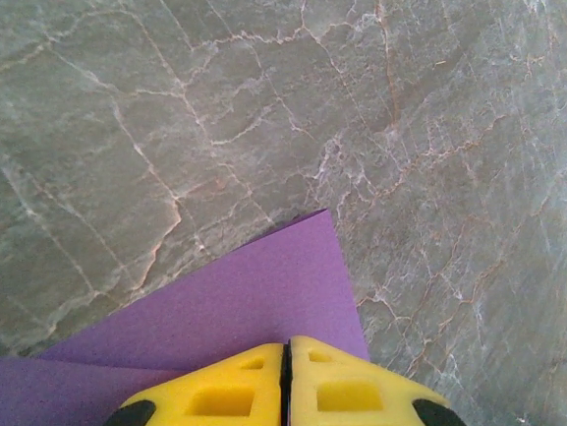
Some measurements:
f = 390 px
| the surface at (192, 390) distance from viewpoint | 0.068 metres |
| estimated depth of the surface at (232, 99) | 0.088 metres |
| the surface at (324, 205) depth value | 0.105 metres |
